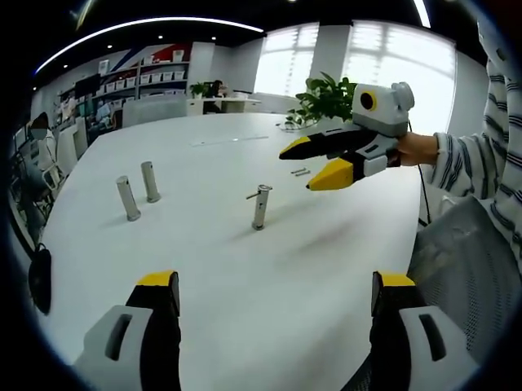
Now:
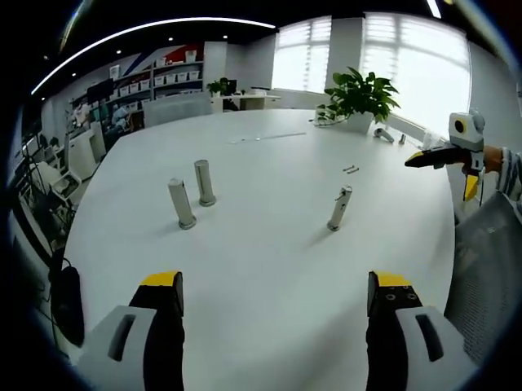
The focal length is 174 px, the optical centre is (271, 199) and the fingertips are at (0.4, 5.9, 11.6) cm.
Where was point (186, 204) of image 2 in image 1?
[131, 200]
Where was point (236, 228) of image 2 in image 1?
[170, 222]
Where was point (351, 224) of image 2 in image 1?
[278, 224]
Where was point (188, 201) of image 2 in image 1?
[132, 197]
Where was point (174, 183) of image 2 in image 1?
[121, 181]
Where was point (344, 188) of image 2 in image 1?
[258, 187]
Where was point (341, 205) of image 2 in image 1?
[259, 204]
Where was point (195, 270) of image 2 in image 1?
[133, 258]
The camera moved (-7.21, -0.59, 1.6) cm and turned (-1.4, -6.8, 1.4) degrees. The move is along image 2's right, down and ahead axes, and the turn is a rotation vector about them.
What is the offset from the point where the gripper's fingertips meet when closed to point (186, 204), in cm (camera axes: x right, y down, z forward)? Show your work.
In image 1: (131, 200)
Lens distortion: too large to triangulate
Depth by eye ≈ 19.1 cm
Right of the camera ≈ -10.2 cm
Down from the camera ≈ 0.7 cm
From the fingertips = (right, down, depth) - fingertips = (-10.2, 0.7, 19.1) - (0.4, 5.9, 11.6) = (-10.6, -5.2, 7.5) cm
Between the fingers? no
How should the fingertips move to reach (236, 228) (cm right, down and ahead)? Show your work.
In image 1: (170, 222)
Lens distortion: too large to triangulate
Depth by eye ≈ 21.2 cm
Right of the camera ≈ -4.4 cm
Down from the camera ≈ 3.6 cm
From the fingertips = (right, down, depth) - fingertips = (-4.4, 3.6, 21.2) - (0.4, 5.9, 11.6) = (-4.8, -2.3, 9.6) cm
Between the fingers? no
